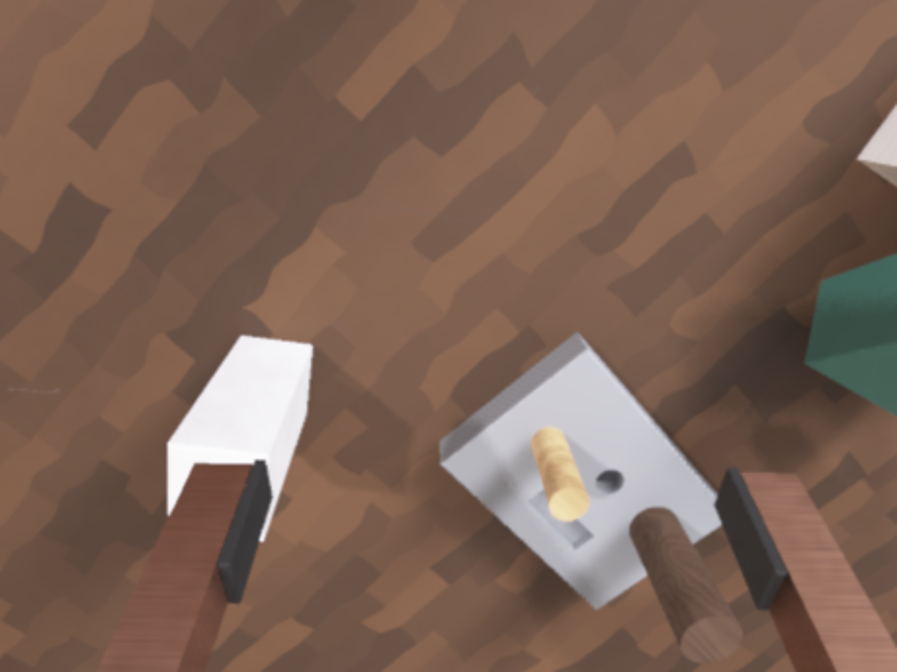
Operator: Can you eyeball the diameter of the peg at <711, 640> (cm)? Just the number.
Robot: 1.9
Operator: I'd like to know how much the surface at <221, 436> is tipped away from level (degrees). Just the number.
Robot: 90
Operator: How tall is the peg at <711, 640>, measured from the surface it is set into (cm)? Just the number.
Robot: 5.4
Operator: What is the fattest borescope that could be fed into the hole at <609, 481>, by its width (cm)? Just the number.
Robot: 1.0
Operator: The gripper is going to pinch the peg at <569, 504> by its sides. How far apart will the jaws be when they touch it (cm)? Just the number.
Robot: 1.2
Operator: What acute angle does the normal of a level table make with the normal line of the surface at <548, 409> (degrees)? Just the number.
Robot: 0
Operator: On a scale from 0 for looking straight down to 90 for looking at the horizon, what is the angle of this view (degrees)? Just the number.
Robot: 21
